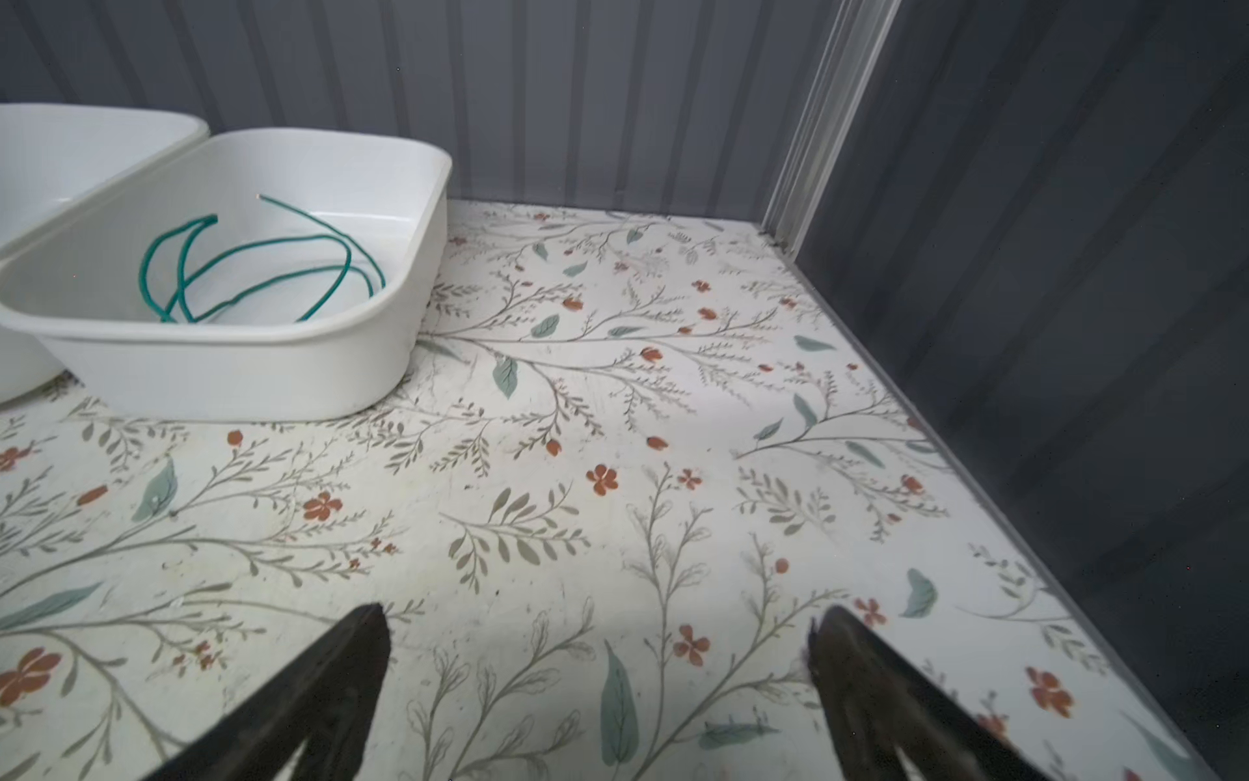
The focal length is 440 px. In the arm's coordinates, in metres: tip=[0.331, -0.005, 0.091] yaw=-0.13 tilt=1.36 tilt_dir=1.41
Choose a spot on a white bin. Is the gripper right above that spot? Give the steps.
White bin: at (254, 364)
Spot straight below the gripper: (564, 747)
Error right in the image: about -0.142 m
Error up in the image: about 0.107 m
Image right, in the arm's axes = (cos(yaw), sin(yaw)) = (cos(-0.13), sin(-0.13)) = (0.992, -0.130)
Image up, in the arm's axes = (-sin(yaw), cos(yaw)) = (0.130, 0.992)
Move = error right * image right + error up * image up = -0.142 * (0.992, -0.130) + 0.107 * (0.130, 0.992) = (-0.127, 0.125) m
New position = tip + move = (0.331, -0.005) + (-0.127, 0.125) = (0.204, 0.120) m
Distance to move = sqrt((-0.127)^2 + 0.125^2) = 0.178 m
Lined up (within 0.02 m)? 0.178 >= 0.02, so no
